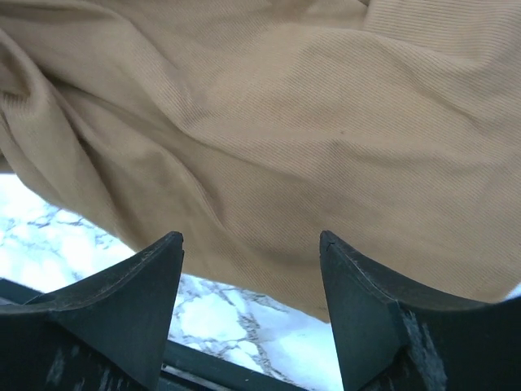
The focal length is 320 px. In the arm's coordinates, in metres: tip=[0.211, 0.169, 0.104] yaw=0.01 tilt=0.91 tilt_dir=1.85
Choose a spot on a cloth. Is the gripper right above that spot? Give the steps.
Cloth: at (248, 126)
Spot straight below the gripper: (287, 225)
Error right in the image ≈ -0.023 m
Error up in the image ≈ 0.067 m
Image right, in the arm's axes = (cos(yaw), sin(yaw)) = (cos(0.01), sin(0.01)) = (1.000, 0.010)
Image up, in the arm's axes = (-sin(yaw), cos(yaw)) = (-0.010, 1.000)
Move = error right * image right + error up * image up = -0.023 * (1.000, 0.010) + 0.067 * (-0.010, 1.000) = (-0.024, 0.067) m
New position = tip + move = (0.211, 0.169) + (-0.024, 0.067) = (0.187, 0.236) m
Length of the move = sqrt((-0.024)^2 + 0.067^2) = 0.071 m
Lined up (within 0.02 m)? 0.071 >= 0.02, so no
